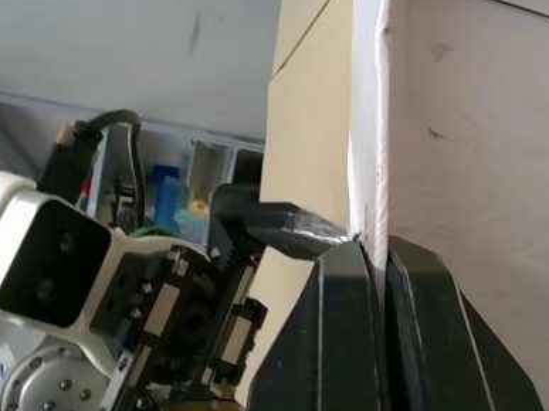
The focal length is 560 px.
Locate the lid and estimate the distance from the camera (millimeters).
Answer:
(529,122), 128 millimeters

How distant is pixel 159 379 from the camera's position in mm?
206

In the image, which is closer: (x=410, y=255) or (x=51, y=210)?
(x=410, y=255)

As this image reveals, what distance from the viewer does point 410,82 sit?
0.397 ft

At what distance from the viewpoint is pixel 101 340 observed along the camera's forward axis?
0.689ft

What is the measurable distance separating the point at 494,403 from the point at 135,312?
16.6cm

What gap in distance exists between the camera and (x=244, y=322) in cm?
22.7

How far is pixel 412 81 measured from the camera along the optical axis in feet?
0.397

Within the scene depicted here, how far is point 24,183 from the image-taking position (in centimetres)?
18.9

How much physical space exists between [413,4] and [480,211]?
5.1 centimetres

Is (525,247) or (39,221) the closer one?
(525,247)

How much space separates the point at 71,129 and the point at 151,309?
0.072 meters

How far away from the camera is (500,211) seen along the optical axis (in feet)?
0.389

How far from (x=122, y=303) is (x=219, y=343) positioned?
0.040m

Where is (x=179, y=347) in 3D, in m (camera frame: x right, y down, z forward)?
(-0.035, 0.054, 0.212)

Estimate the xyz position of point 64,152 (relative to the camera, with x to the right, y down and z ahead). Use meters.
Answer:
(-0.074, -0.019, 0.205)

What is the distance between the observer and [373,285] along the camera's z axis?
72mm

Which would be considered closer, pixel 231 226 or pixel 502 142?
pixel 502 142
